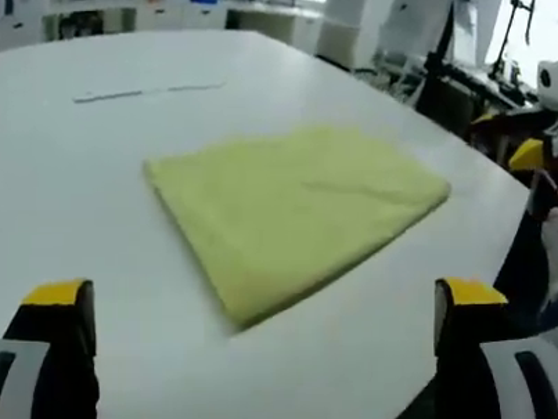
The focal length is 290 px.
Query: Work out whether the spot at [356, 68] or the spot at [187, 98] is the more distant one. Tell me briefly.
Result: The spot at [356, 68] is farther.
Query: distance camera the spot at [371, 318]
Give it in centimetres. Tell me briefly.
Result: 22.7cm from the camera.
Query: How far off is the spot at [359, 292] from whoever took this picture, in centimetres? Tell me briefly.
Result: It's roughly 24.5cm from the lens.
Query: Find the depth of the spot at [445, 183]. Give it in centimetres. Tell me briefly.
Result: Approximately 41.7cm.
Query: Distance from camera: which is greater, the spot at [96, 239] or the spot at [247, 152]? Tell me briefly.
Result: That would be the spot at [247, 152].
